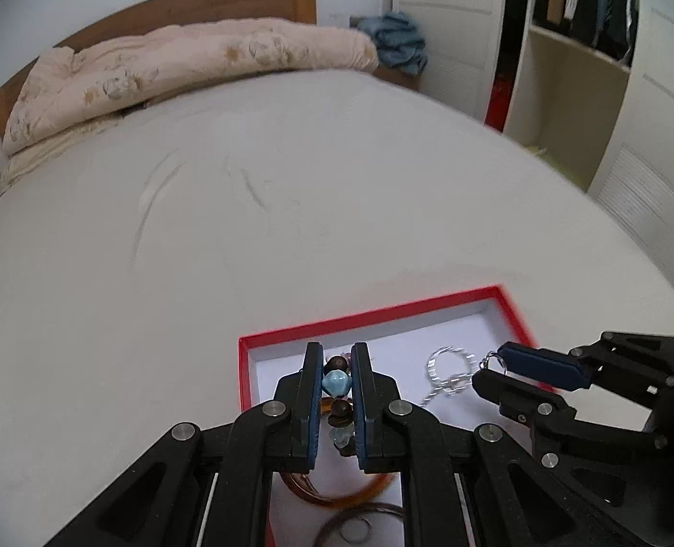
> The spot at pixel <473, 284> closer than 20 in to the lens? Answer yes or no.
yes
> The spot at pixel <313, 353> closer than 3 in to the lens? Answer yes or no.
no
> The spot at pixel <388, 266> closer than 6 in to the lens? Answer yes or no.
no
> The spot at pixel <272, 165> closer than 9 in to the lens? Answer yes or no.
no
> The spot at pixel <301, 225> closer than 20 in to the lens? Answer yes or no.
yes
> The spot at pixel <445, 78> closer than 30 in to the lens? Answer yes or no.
no
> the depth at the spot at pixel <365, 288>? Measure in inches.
10.3
